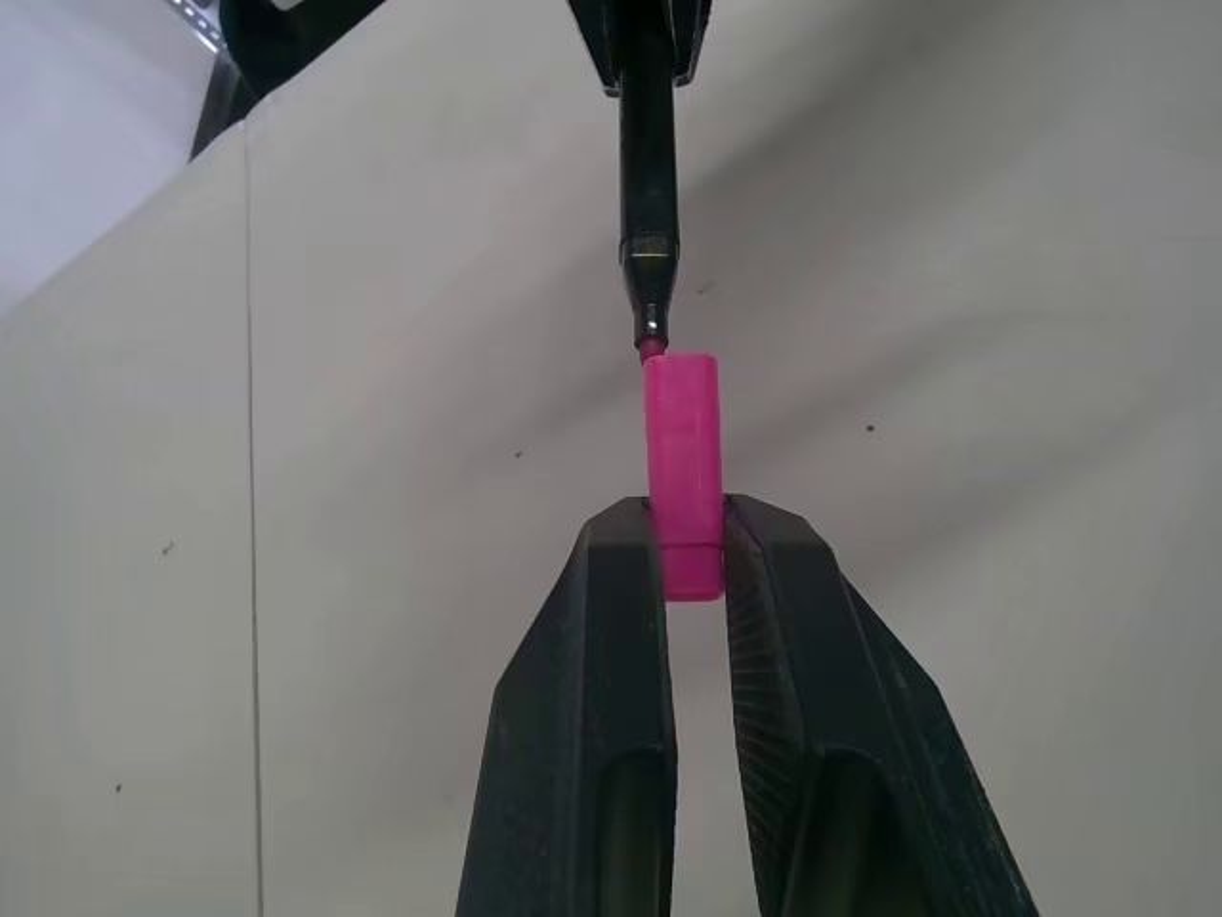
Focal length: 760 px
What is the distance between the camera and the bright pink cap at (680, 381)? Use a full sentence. From the viewpoint of this photo, the bright pink cap at (680, 381) is 10.2 centimeters away.
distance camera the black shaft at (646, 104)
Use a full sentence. Along the camera's viewing axis, the black shaft at (646, 104) is 12.7 centimeters out.
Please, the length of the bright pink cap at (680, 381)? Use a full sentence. A ruler laid along the bright pink cap at (680, 381) would read about 3.3 centimeters.
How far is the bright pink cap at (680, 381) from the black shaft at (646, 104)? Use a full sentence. Going straight from the bright pink cap at (680, 381) to the black shaft at (646, 104) covers 5.5 centimeters.
